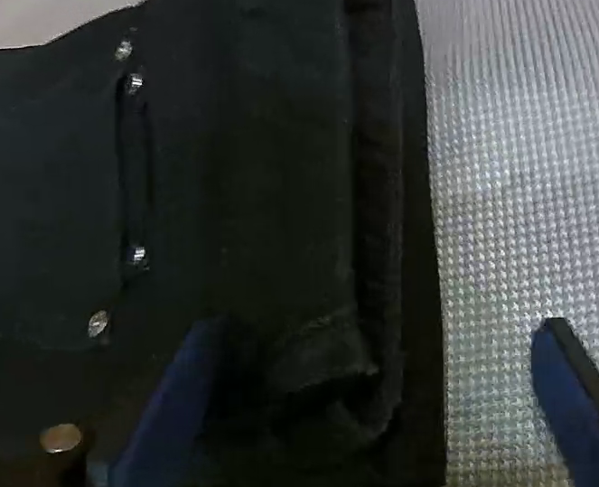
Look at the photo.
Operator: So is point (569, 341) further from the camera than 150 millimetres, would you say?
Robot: No
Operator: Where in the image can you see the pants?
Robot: (192, 201)
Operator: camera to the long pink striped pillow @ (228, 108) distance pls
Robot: Not in this picture
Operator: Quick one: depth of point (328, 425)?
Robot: Approximately 124 millimetres
